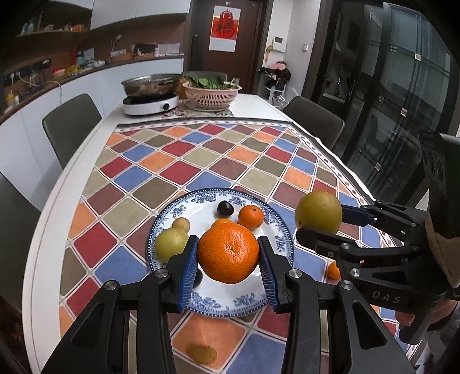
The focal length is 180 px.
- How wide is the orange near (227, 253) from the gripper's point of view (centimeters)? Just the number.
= 3.7
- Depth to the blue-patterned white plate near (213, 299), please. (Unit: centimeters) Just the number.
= 19.2
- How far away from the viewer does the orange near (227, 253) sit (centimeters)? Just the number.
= 9.2
